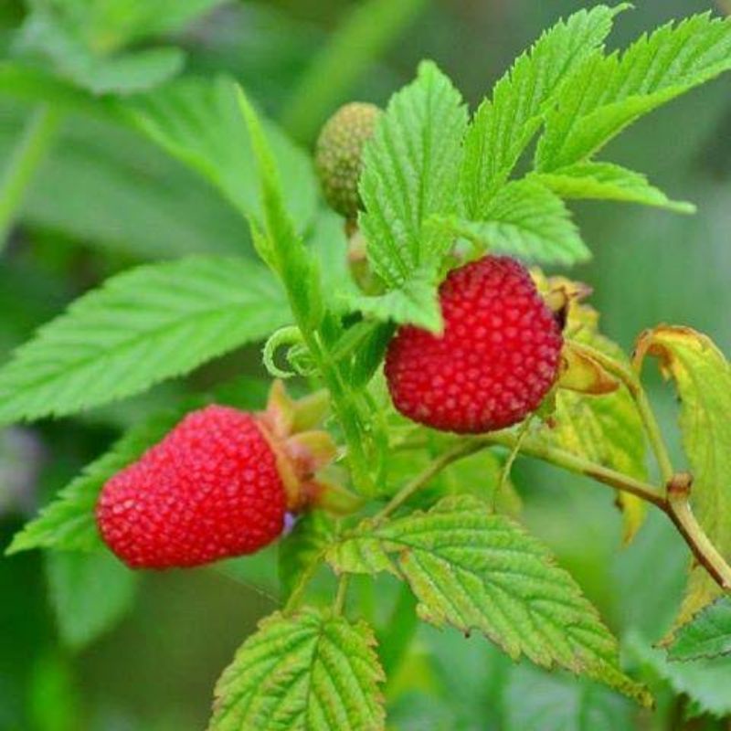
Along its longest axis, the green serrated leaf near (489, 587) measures 0.04 m.
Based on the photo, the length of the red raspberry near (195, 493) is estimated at 0.02 m.
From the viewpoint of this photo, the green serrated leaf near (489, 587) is 0.31 m away.
